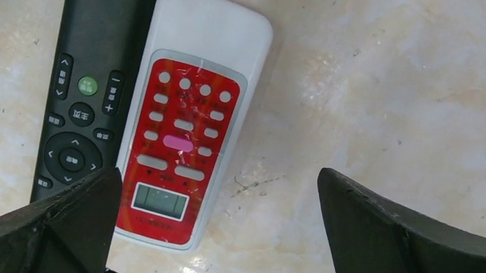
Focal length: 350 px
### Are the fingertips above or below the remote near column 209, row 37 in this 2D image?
In the 2D image, the fingertips are below the remote near column 209, row 37.

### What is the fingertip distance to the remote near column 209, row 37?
I'd put it at 6.2cm.

